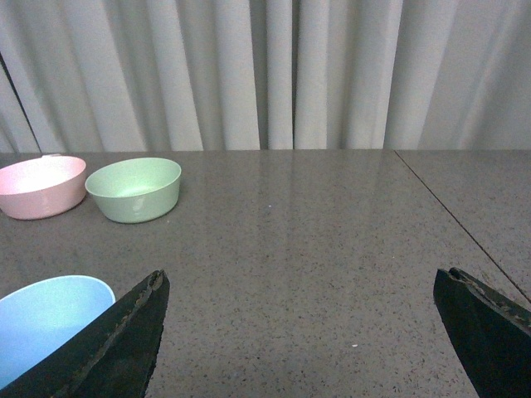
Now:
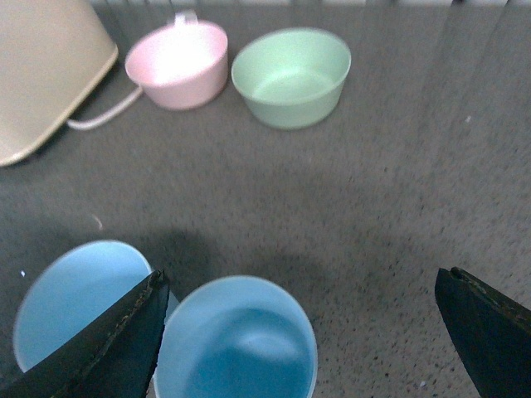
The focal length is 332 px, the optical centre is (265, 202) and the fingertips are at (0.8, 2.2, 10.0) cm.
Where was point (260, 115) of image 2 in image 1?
[110, 214]
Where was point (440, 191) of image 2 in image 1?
[250, 248]
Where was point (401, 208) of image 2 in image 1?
[222, 261]
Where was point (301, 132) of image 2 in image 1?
[146, 224]
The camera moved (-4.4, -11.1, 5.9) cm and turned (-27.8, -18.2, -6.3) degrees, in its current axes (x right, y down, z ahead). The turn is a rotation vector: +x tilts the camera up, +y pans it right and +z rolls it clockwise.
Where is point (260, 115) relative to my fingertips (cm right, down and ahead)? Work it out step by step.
Match in image 1: (110, 214)
Lens distortion: small
With the camera's turn undone = (110, 214) rotated by (27.8, 18.2, 6.3) degrees = (225, 36)
Parallax in y = 36 - 115 = -79 px
Pixels from centre = 36 - 202 = -166 px
Depth = (focal length * move down - pixels from centre * move ahead) / parallax = (332 * (-11.1) - (-166) * 5.9) / (-79) = (-3685.2 - (-979.4)) / (-79) = -2705.8 / (-79) = 34.3 cm
Right of the camera = (x - centre x) * depth / focal length = (260 - 265) * 34.3 / 332 = -0.5 cm
Down from the camera = (y - centre y) * depth / focal length = (115 - 202) * 34.3 / 332 = -9.0 cm
From the fingertips = (right, down, depth) - fingertips = (-0.5, -9.0, 34.3) - (0.8, 2.2, 10.0) = (-1.3, -11.2, 24.3) cm
Between the fingers? no
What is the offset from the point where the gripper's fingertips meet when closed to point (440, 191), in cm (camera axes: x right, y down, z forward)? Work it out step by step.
Match in image 1: (250, 248)
Lens distortion: small
With the camera's turn undone = (250, 248) rotated by (27.8, 18.2, 6.3) degrees = (366, 83)
Parallax in y = 83 - 191 = -108 px
Pixels from centre = 83 - 202 = -119 px
Depth = (focal length * move down - pixels from centre * move ahead) / parallax = (332 * (-11.1) - (-119) * 5.9) / (-108) = (-3685.2 - (-702.1)) / (-108) = -2983.1 / (-108) = 27.6 cm
Right of the camera: about 14.7 cm
Down from the camera: about -0.9 cm
From the fingertips = (right, down, depth) - fingertips = (14.7, -0.9, 27.6) - (0.8, 2.2, 10.0) = (13.9, -3.1, 17.6) cm
Between the fingers? no
